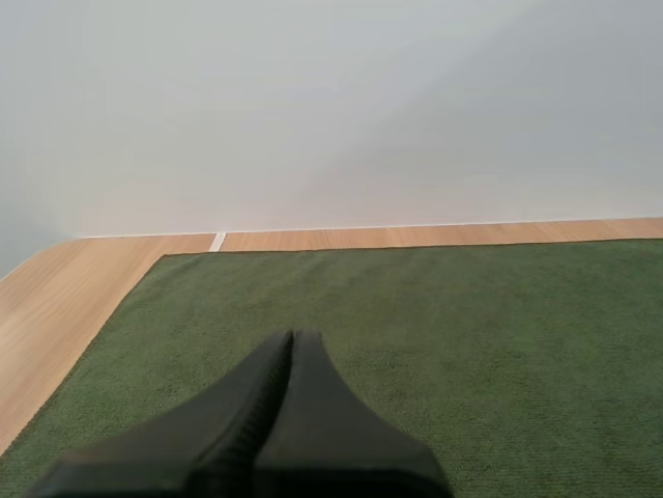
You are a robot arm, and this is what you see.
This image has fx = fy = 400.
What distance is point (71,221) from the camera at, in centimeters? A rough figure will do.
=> 49 cm
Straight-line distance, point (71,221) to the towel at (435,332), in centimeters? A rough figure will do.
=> 45 cm
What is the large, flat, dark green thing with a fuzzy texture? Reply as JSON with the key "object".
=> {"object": "cloth or mat"}
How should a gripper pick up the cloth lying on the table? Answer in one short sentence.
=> Pinch it at an edge or corner and lift it slowly.
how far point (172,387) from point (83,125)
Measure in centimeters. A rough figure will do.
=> 31 cm
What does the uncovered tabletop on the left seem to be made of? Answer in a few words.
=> Light wood or wood laminate.
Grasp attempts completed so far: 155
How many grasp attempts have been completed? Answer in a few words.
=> 155 grasp attempts
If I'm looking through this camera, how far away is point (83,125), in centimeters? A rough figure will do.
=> 43 cm
